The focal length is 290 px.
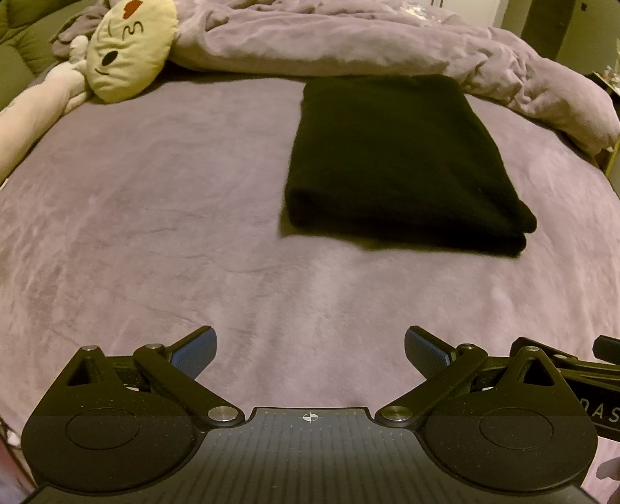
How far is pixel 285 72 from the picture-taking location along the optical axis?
0.503 metres

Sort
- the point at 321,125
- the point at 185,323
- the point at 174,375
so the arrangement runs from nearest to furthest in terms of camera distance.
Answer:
1. the point at 174,375
2. the point at 185,323
3. the point at 321,125

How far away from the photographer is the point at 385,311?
24.9 centimetres

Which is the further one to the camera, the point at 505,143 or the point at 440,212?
the point at 505,143

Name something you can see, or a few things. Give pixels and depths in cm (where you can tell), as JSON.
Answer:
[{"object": "purple bedspread", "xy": [151, 233], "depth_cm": 28.4}, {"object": "duvet", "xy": [348, 37], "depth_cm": 46.7}, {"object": "cream plush toy", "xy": [38, 114]}]

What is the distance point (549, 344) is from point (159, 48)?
78.5 cm

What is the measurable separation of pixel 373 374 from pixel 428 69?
23.34 inches

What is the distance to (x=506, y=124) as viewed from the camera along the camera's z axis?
47.5cm

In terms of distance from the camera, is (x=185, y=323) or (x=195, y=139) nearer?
(x=185, y=323)

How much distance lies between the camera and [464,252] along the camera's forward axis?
288mm

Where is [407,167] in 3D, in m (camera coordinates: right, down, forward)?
(0.095, -0.083, 0.270)

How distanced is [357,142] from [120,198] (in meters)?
0.291

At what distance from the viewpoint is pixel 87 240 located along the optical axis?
27.3 centimetres

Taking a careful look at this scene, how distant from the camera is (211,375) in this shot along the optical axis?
8.25 inches

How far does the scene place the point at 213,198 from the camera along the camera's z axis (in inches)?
12.45

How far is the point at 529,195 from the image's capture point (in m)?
0.355

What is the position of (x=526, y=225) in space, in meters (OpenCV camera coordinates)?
(0.238, -0.031, 0.260)

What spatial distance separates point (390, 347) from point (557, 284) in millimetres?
248
